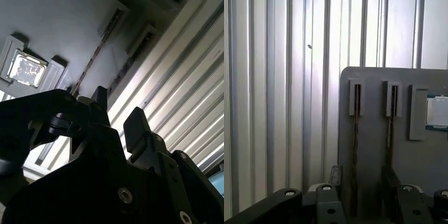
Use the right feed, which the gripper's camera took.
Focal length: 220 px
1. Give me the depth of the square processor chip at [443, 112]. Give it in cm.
22.1 cm
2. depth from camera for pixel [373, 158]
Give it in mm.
235 mm
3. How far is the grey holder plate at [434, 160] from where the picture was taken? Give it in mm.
234 mm
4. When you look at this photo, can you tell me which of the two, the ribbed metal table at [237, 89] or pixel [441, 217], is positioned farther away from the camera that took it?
the ribbed metal table at [237, 89]
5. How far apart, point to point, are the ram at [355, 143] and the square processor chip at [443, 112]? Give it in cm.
9.8 cm
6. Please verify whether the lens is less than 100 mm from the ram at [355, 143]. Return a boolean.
false
